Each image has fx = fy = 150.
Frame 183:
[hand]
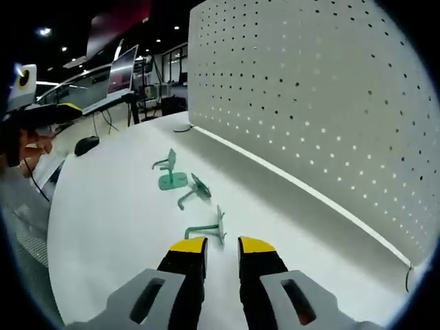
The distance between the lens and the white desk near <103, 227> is 5.2 inches.
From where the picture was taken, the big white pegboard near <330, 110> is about 5.3 inches away.
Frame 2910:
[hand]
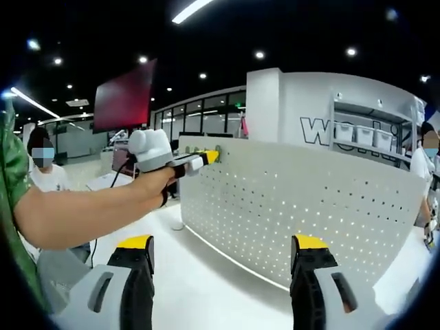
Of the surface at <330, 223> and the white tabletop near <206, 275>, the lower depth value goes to the surface at <330, 223>.
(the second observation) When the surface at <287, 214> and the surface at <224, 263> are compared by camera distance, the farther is the surface at <224, 263>.
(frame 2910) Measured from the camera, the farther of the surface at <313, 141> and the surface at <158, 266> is the surface at <313, 141>.
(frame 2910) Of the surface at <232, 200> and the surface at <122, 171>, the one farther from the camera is the surface at <122, 171>.
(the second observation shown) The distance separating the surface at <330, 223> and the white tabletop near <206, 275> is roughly 13.7 inches.
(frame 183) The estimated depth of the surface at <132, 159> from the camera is 10.3 inches.
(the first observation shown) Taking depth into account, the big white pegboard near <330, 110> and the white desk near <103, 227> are 13.0 inches apart.
